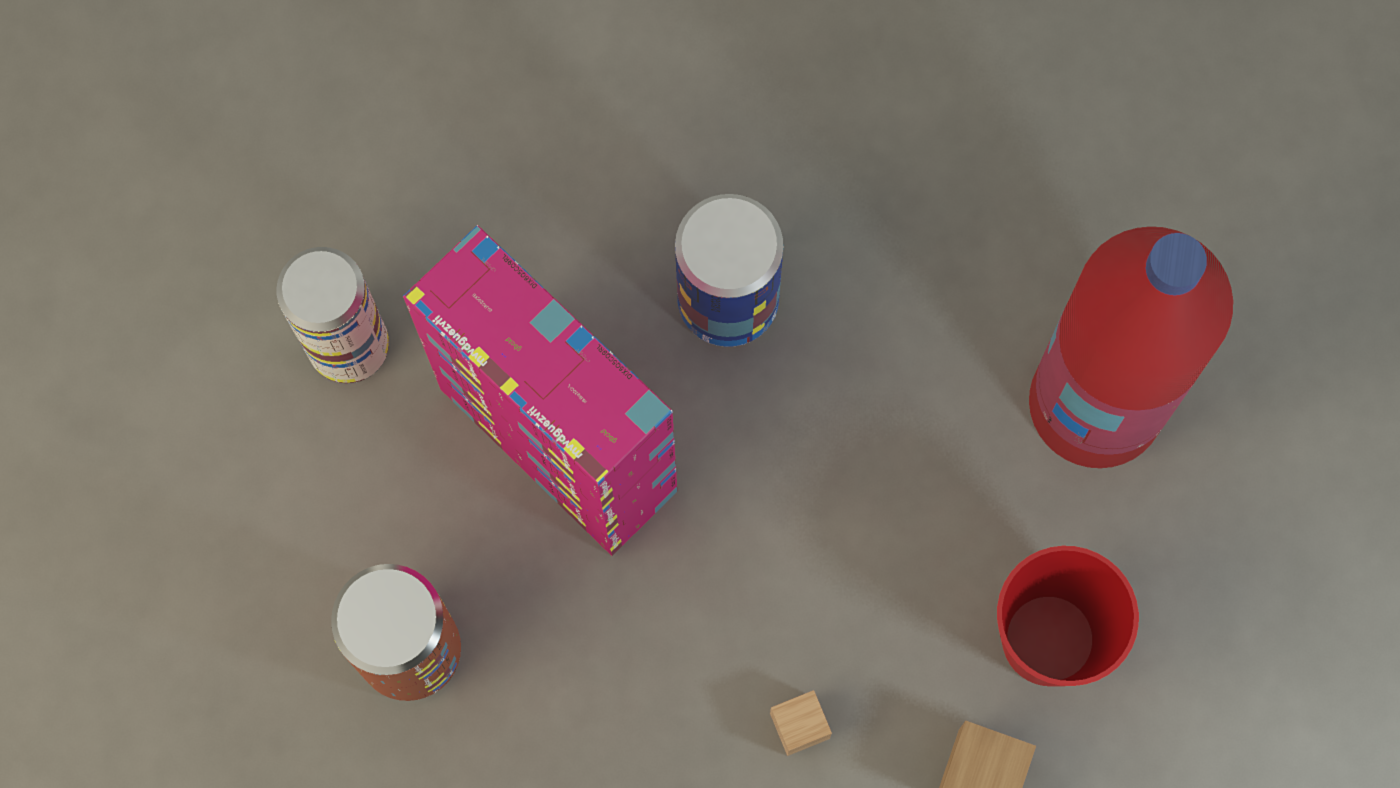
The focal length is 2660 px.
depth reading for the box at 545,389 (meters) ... 1.50
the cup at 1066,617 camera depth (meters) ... 1.68
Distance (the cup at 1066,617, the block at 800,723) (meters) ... 0.18
